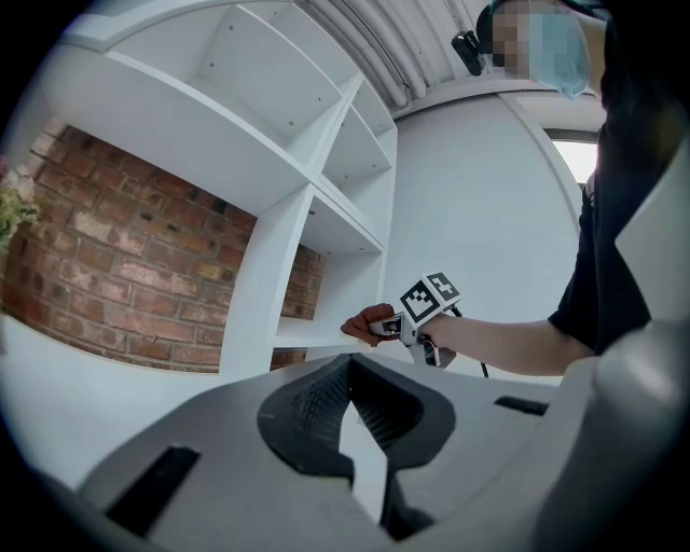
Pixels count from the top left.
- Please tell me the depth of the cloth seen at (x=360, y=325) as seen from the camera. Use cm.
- About 36.9cm.
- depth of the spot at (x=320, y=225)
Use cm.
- It's about 36.0cm away.
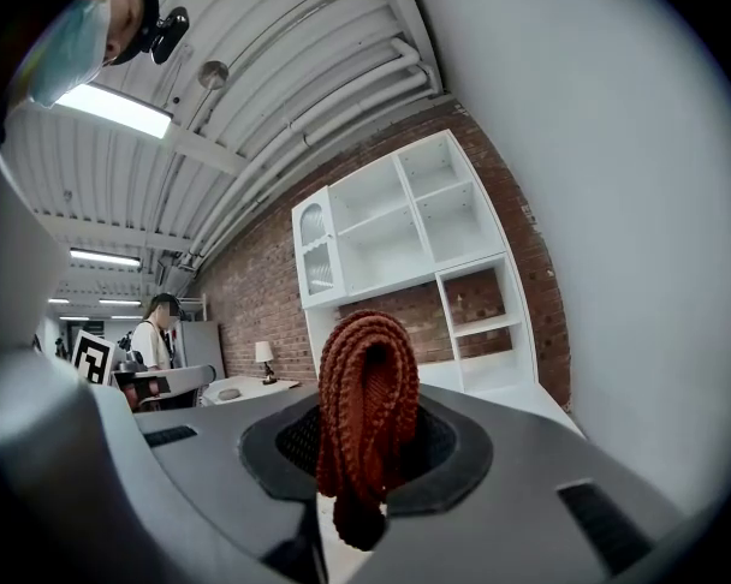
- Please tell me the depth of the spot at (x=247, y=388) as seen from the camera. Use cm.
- About 131.8cm.
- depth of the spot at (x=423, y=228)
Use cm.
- It's about 70.9cm away.
